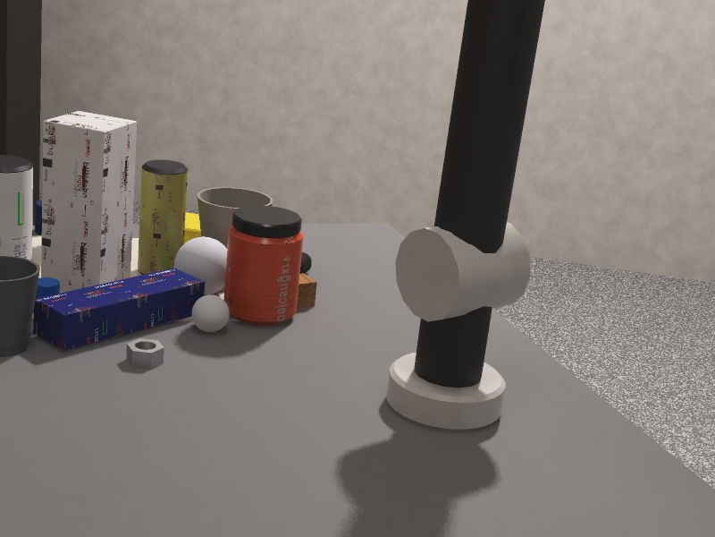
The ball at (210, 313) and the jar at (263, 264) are 0.08 m apart.
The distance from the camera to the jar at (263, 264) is 1.20 m.
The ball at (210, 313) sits 1.18 m from the camera.
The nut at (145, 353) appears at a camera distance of 1.09 m.
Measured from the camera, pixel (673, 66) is 4.03 m away.
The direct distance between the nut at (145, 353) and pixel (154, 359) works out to 0.01 m.
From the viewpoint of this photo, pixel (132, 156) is 1.23 m away.
